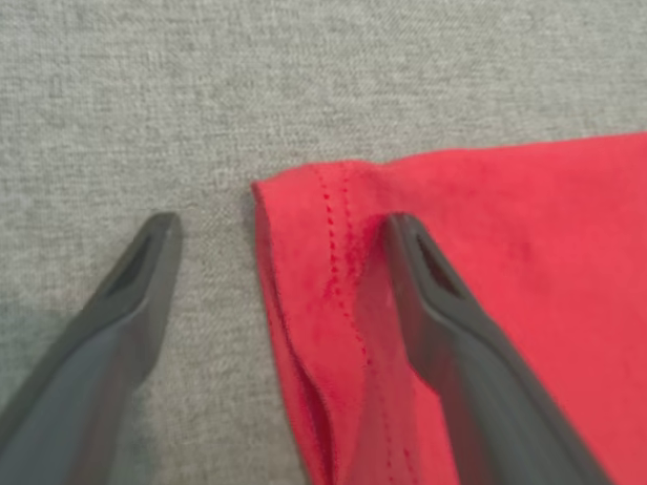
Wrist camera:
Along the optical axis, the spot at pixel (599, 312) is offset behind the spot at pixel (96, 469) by 6.0 centimetres.
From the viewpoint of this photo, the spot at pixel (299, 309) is 10.0 centimetres away.
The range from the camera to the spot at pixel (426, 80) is 12.3 centimetres.
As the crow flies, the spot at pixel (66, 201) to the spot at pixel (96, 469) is 4.5 centimetres.
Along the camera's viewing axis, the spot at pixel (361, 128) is 11.3 centimetres out.
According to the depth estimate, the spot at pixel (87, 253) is 8.7 centimetres from the camera.
